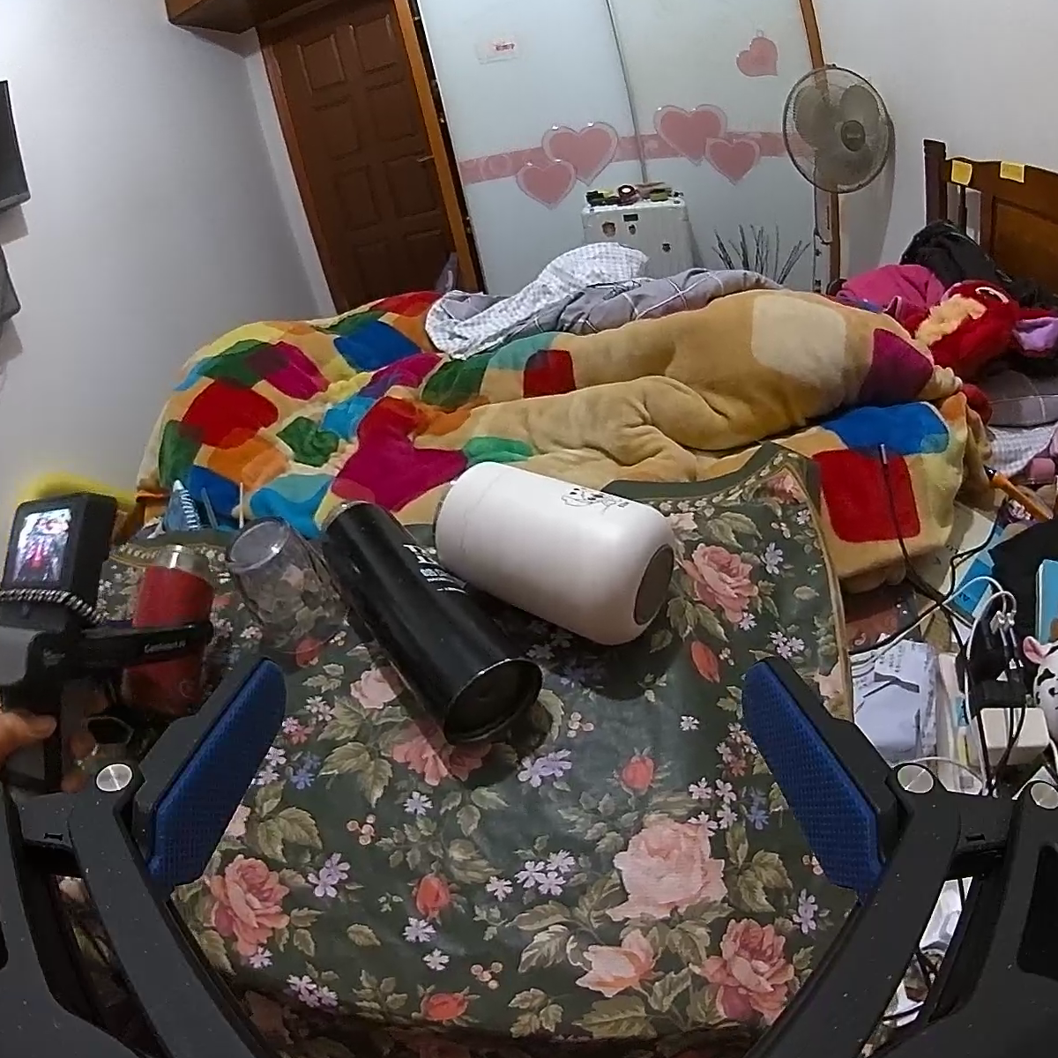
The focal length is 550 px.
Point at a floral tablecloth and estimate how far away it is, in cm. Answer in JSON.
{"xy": [526, 897], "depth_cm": 21.8}
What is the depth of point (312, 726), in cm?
32.2
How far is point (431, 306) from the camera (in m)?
1.112
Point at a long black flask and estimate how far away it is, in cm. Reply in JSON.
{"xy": [429, 615], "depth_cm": 29.5}
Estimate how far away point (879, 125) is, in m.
1.066
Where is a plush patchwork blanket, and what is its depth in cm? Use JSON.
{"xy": [438, 421], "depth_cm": 78.7}
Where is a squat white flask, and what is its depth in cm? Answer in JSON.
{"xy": [557, 562], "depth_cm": 29.3}
